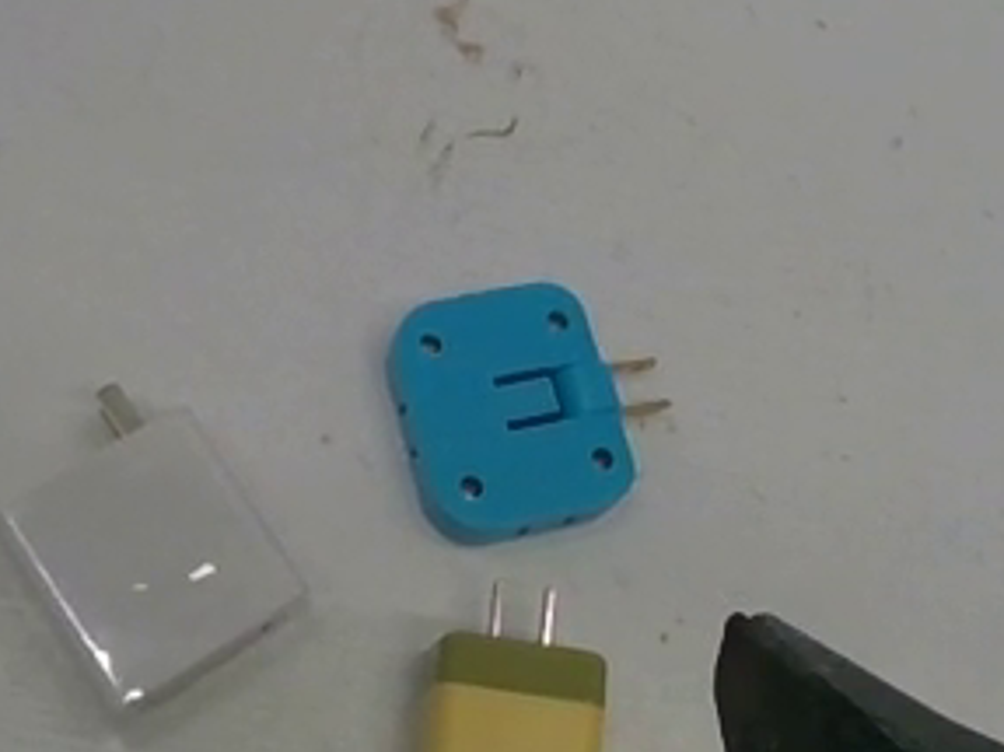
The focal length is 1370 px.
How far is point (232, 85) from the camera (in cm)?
39.3
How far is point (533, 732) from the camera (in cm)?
31.4
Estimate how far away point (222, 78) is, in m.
0.393
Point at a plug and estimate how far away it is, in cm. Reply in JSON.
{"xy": [508, 708], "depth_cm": 31.4}
